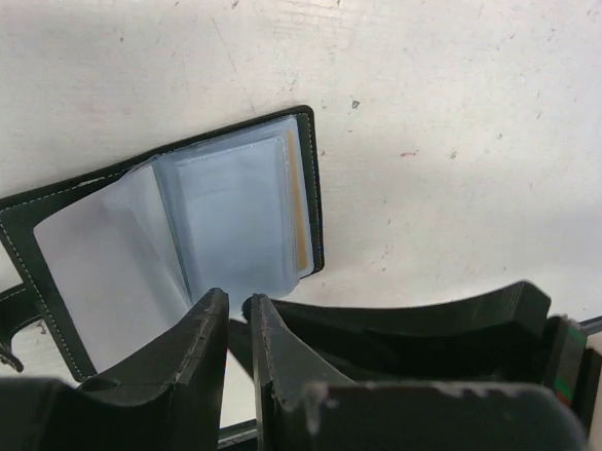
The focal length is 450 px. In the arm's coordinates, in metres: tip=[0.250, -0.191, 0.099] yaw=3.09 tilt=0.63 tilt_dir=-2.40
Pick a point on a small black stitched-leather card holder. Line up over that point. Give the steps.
Small black stitched-leather card holder: at (190, 219)
Going straight down, the gripper lands at: (168, 218)
Offset right in the picture ≈ 0.010 m
Offset up in the picture ≈ 0.000 m
Picture right, in the arm's axes = (cos(yaw), sin(yaw)) = (cos(3.09), sin(3.09)) = (-0.999, 0.052)
Picture up, in the arm's axes = (-sin(yaw), cos(yaw)) = (-0.052, -0.999)
Move = offset right · picture right + offset up · picture up = 0.010 · (-0.999, 0.052) + 0.000 · (-0.052, -0.999) = (-0.010, 0.001) m
Goal = tip + move = (0.250, -0.191) + (-0.010, 0.001) = (0.240, -0.190) m
Distance to move = √((-0.010)² + 0.001²) = 0.010 m
Lined up to begin with (within 0.02 m)? 0.010 < 0.02, so yes
